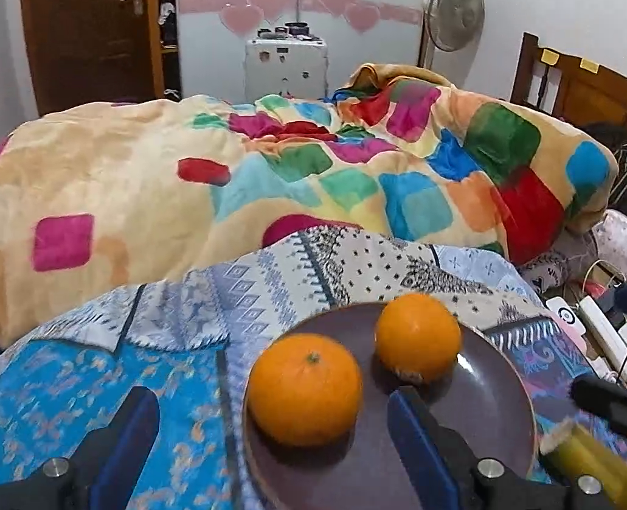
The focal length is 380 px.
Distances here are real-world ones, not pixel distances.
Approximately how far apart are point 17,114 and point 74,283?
7.768ft

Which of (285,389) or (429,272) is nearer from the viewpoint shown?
(285,389)

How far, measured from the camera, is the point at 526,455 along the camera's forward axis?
185mm

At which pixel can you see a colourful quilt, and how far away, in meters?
(273, 187), 0.476 meters

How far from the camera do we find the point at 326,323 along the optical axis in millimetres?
280

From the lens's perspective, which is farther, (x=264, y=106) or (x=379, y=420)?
(x=264, y=106)

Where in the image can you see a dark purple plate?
(485, 425)

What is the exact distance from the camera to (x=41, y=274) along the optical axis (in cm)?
38.5

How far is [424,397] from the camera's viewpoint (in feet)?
0.789

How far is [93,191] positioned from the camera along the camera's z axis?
47.3 centimetres

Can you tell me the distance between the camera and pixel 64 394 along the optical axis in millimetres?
214

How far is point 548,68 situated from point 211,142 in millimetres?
1449

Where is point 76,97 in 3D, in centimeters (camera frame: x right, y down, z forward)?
(-153.7, -111.8, 198.5)

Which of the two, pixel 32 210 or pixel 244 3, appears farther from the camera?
pixel 244 3

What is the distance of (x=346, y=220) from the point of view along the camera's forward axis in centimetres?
49.8

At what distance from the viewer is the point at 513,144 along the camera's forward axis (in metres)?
0.611

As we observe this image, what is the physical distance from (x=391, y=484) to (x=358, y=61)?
212.4cm

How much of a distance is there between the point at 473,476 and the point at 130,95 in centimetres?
263.8

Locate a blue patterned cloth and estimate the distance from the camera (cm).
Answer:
(53,400), 20.9 cm

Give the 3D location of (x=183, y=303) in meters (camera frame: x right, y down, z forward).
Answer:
(-0.137, 0.051, 0.377)
